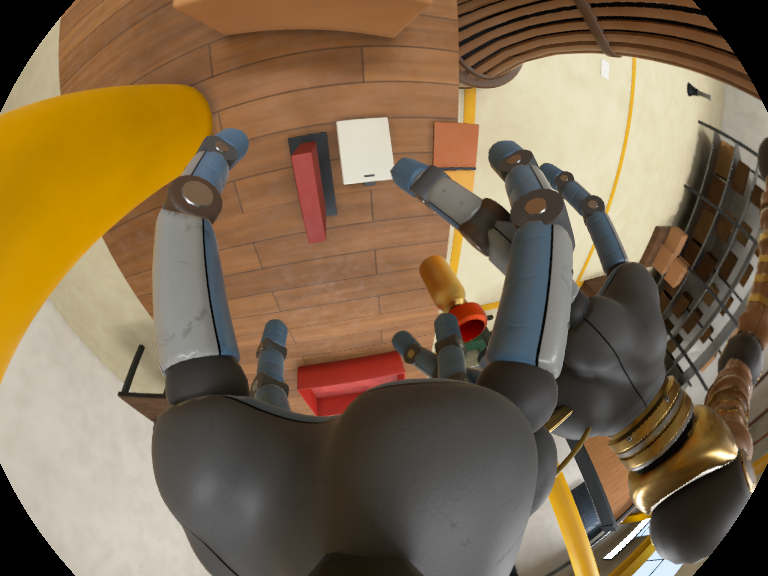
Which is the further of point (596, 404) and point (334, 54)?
point (334, 54)

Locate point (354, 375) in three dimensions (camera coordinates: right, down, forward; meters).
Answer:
(-0.132, 0.392, 1.090)

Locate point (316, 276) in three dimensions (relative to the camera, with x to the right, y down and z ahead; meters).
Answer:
(-0.225, -0.038, 0.826)

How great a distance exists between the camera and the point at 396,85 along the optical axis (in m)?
0.492

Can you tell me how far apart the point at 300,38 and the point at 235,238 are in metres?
0.587

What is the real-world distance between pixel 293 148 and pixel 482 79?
1.010 meters

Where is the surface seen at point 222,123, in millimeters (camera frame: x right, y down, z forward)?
(-406, -414, 454)

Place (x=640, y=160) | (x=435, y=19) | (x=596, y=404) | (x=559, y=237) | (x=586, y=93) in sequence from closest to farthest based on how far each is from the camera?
(x=559, y=237)
(x=596, y=404)
(x=435, y=19)
(x=586, y=93)
(x=640, y=160)

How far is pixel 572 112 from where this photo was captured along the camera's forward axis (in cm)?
122.4

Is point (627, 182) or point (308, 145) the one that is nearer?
point (308, 145)

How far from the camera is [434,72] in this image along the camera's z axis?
1.566ft

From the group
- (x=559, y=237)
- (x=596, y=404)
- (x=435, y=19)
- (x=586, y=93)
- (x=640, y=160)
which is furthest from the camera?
(x=640, y=160)

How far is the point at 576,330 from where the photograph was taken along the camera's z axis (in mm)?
92

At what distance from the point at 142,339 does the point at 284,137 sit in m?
2.787

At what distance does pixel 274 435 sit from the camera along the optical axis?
0.043m

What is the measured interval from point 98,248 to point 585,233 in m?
4.573

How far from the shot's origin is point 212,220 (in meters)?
0.070

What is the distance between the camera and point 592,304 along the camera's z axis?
91mm

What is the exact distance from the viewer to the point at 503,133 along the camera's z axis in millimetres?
1328

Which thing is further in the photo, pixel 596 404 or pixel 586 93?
pixel 586 93

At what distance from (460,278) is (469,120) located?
4.160ft

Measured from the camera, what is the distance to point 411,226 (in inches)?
30.52

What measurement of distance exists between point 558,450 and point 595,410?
24.657ft
